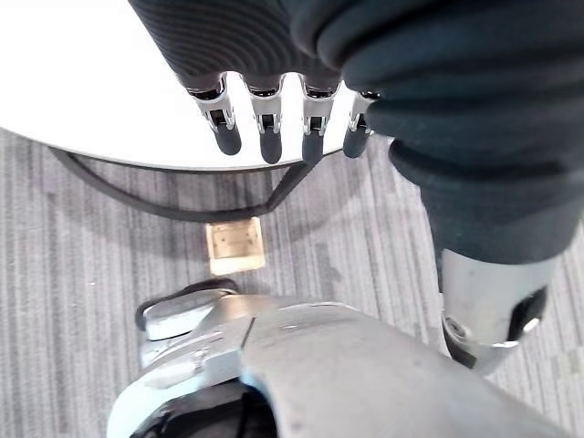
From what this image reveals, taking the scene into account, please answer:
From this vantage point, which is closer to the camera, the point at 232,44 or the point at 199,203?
the point at 232,44

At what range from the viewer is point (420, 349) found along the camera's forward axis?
0.390 feet

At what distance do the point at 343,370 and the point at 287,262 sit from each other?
476mm

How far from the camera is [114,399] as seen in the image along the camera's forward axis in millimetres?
477

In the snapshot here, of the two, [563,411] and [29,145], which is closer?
[29,145]

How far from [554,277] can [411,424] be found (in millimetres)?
943

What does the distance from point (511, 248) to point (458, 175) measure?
0.025 meters

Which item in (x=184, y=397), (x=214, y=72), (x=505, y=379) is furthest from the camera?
(x=505, y=379)

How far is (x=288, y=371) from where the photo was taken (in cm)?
11.0

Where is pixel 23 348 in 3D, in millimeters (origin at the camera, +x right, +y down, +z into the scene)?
(-464, 202, 456)

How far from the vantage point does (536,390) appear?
70.2 cm

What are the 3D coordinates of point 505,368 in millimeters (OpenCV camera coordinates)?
(508, 349, 686)

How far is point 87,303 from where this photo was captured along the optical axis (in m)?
0.486

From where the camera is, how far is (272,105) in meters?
0.140

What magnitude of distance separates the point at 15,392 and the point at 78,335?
0.127 m

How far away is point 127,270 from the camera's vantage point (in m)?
0.508

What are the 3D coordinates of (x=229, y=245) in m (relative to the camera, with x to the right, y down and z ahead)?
(-0.142, 0.036, 0.554)

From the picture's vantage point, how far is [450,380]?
9.8 cm

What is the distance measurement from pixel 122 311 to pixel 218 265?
0.182 metres

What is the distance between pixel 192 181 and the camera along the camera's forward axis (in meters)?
0.555

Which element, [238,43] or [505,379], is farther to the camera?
[505,379]

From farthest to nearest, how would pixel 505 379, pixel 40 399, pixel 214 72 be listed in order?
pixel 505 379 > pixel 40 399 > pixel 214 72

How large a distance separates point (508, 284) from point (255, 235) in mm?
515
